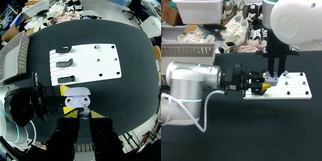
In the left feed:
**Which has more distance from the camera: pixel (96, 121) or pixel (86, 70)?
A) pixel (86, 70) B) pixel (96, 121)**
A

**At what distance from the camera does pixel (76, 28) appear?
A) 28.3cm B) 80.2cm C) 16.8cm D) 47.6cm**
A

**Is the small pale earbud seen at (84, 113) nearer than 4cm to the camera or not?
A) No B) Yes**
A

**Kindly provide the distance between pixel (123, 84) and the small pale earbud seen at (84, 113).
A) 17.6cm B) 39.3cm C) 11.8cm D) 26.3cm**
D

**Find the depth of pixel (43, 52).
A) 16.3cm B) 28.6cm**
B

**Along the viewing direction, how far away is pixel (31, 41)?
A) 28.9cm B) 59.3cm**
A

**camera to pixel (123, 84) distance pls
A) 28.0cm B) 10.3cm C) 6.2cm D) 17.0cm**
A

